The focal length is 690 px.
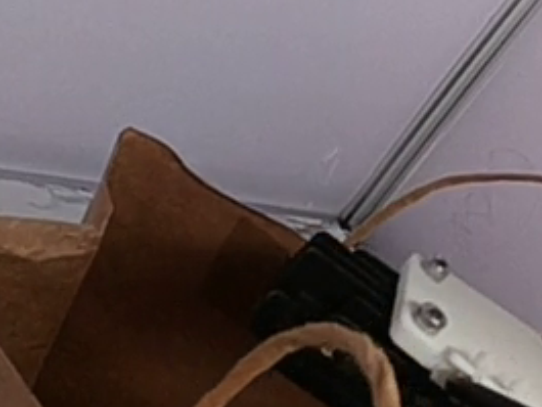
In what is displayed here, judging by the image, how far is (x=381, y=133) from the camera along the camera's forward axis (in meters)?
0.94

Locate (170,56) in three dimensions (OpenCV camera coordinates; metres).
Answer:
(-0.108, -0.155, 0.718)

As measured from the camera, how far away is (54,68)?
665 mm

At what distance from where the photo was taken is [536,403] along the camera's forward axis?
143mm

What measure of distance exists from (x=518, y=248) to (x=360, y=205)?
0.867 ft

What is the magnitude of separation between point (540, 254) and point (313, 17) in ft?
1.30

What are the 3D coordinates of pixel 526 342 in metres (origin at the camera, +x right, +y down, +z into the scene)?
(0.062, 0.034, 0.159)

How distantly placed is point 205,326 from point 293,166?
2.229 ft

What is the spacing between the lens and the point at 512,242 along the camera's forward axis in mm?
837

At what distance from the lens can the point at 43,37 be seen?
25.12 inches

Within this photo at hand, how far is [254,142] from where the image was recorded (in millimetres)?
854

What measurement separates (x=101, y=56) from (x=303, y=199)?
0.39 m

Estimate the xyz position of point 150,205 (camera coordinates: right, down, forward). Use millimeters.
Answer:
(-40, 0, 226)

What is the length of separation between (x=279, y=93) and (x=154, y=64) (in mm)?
167

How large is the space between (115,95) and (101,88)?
19mm

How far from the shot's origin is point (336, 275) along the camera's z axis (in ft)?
0.46

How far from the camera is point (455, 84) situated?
91.1 centimetres

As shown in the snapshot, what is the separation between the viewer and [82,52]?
667 mm
